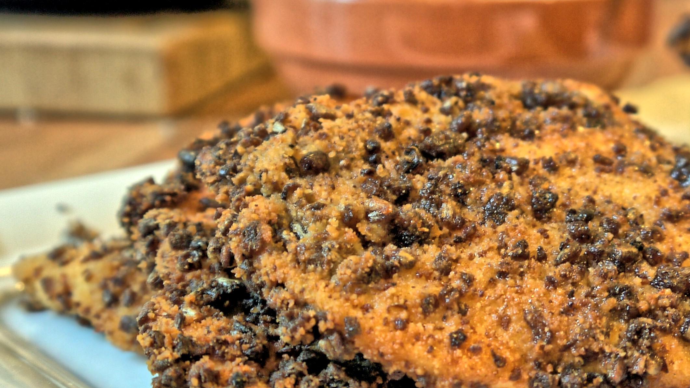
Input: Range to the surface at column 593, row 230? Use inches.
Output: 10.7 in
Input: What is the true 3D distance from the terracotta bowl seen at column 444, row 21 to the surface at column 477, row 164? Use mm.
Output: 159 mm
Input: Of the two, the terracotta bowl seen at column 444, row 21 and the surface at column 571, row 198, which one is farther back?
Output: The terracotta bowl seen at column 444, row 21
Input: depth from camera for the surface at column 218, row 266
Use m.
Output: 0.270 m
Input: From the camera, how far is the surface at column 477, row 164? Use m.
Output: 0.278 m
